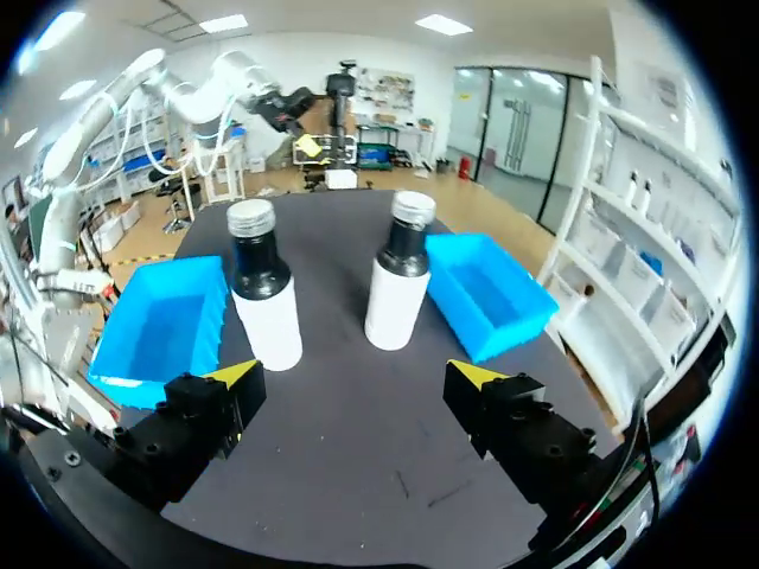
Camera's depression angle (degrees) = 40
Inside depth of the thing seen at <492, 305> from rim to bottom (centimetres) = 6.8
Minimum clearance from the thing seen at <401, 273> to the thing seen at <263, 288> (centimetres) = 8.2
